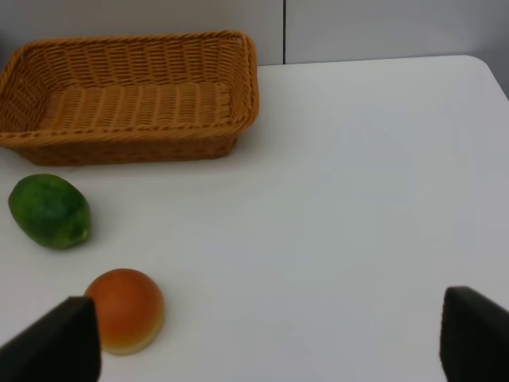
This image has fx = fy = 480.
In order to align with the green fruit, should the arm translate left or right?
Options: left | right
left
Determine the axial distance between the fingertips and the green fruit.
Options: 125.0cm | 61.7cm | 30.5cm
30.5cm
